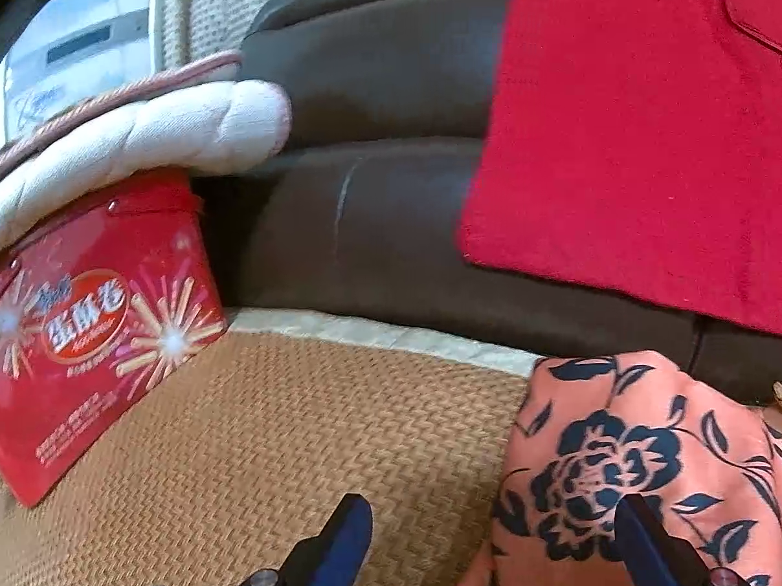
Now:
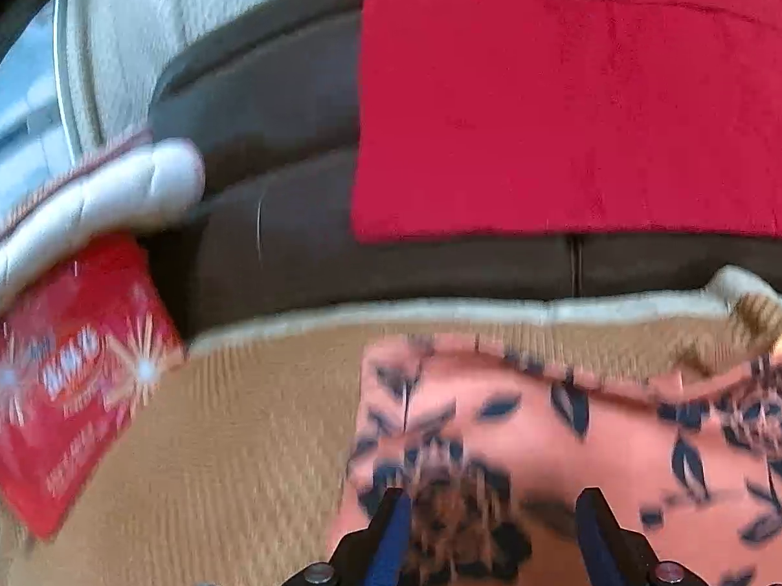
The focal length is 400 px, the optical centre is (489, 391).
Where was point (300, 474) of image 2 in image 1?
out of view
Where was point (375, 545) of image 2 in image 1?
on the gripper
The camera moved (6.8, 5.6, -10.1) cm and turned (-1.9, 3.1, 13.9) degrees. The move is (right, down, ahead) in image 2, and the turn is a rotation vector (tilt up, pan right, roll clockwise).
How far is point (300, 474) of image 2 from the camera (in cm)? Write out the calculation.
In image 1: out of view, so can't triangulate
Depth ≈ 23.7 cm
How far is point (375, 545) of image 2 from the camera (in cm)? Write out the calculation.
In image 1: it moves with the camera, so can't triangulate
Depth ≈ 8.8 cm
